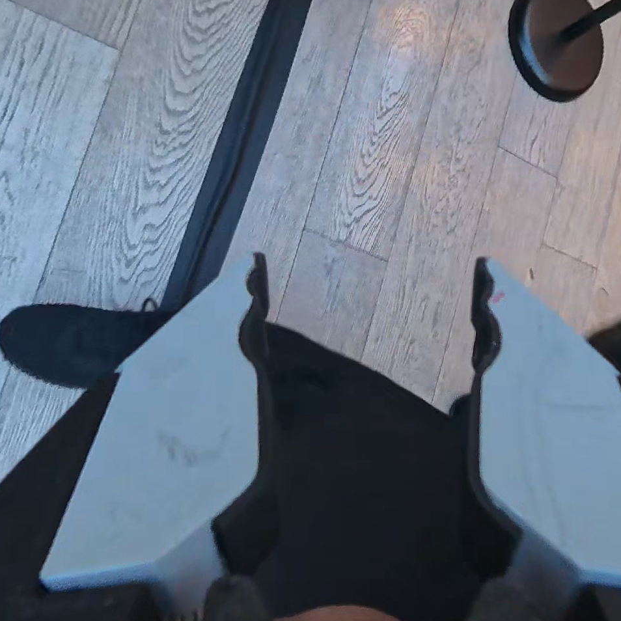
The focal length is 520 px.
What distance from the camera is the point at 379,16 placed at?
92.7 cm

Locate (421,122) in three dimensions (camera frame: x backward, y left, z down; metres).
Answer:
(-0.956, -0.215, -0.348)

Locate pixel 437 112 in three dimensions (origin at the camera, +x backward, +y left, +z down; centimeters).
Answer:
(-96.6, -24.9, -37.3)

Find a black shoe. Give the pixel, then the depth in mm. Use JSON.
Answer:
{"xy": [58, 342], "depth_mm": 735}

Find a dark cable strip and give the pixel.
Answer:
(248, 102)

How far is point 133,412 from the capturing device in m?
0.09

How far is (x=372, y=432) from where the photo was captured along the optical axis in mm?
210

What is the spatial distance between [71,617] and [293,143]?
0.87 meters

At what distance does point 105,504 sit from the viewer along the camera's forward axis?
7.4 cm

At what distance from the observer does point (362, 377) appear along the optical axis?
33.4 centimetres

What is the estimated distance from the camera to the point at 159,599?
0.215 feet

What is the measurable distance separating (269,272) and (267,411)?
78.6 centimetres

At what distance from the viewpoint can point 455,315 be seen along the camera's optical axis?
3.228ft

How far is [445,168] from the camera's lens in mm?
972
